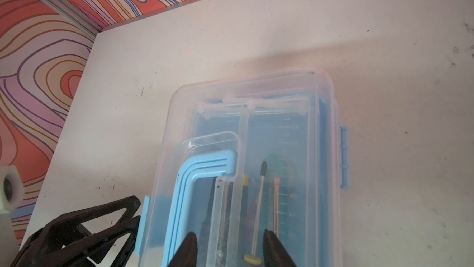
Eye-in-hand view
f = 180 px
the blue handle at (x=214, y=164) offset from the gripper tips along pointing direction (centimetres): 5
